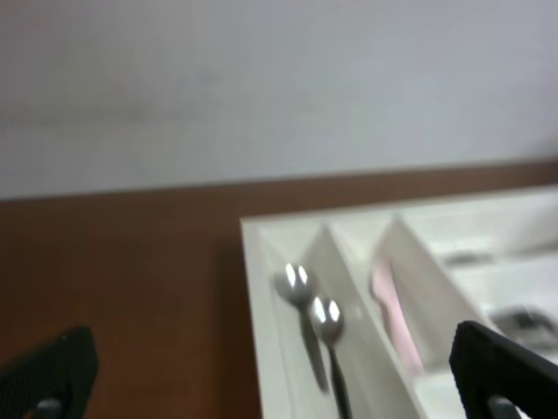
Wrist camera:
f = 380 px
**farther from camera: the spot at pixel <145, 111> than the spot at pixel <481, 367>?
A) Yes B) No**
A) Yes

